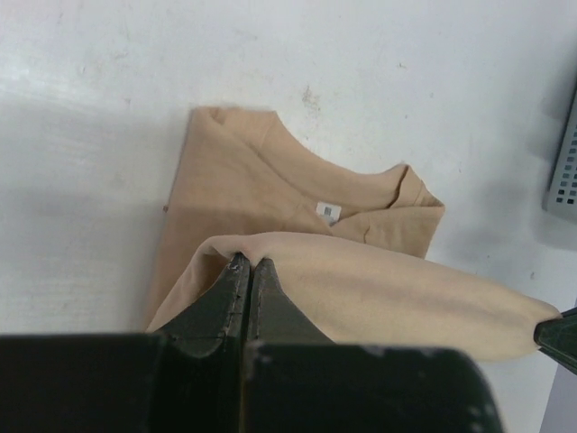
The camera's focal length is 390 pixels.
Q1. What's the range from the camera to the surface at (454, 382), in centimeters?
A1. roughly 3.1 cm

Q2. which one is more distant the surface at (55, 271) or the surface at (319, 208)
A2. the surface at (319, 208)

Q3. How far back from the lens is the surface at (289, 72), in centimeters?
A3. roughly 27.8 cm

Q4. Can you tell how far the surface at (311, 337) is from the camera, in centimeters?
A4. roughly 7.7 cm

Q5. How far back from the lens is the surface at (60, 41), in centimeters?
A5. roughly 19.5 cm

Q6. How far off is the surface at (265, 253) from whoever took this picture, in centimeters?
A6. roughly 15.6 cm

